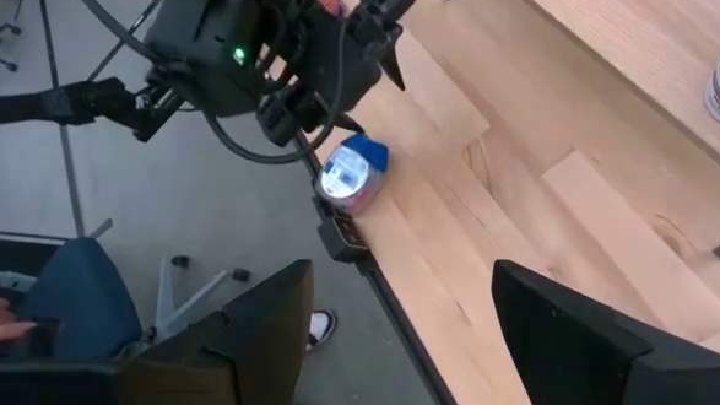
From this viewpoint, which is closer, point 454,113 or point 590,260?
point 590,260

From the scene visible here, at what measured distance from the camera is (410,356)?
1.393 feet

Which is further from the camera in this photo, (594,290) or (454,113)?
(454,113)

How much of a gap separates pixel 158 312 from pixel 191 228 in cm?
40.6

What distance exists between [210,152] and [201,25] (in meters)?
1.777

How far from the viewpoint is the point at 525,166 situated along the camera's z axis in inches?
16.11

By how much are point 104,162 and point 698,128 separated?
9.056ft

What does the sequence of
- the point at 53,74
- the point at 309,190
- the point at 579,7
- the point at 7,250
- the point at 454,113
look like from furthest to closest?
1. the point at 53,74
2. the point at 7,250
3. the point at 309,190
4. the point at 454,113
5. the point at 579,7

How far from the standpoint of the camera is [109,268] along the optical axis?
1.232 m

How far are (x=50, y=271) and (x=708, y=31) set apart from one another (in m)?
1.638

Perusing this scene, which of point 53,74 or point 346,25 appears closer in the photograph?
point 346,25

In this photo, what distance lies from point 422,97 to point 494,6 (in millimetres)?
133

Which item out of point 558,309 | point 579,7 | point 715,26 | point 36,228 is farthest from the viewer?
point 36,228

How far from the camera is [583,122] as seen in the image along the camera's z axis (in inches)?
15.40

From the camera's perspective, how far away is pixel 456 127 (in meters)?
0.456

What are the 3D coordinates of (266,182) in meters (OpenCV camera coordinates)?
(-0.396, -0.086, 1.708)

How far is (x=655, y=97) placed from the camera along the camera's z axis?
0.237 metres

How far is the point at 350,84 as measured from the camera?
30.0 cm

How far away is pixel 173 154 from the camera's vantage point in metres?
2.065

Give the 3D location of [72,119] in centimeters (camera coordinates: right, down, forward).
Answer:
(-46.8, -13.5, 65.6)

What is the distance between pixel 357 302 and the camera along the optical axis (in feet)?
4.521

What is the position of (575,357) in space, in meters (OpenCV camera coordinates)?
(0.039, 0.028, 0.071)

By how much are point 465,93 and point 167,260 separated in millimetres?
1681
